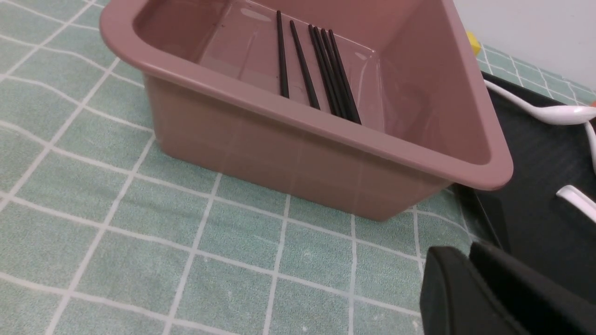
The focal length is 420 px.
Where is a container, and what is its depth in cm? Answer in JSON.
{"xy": [302, 123], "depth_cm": 19.7}
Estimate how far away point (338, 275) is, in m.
0.25
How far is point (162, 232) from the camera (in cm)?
23.3
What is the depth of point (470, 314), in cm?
8.7
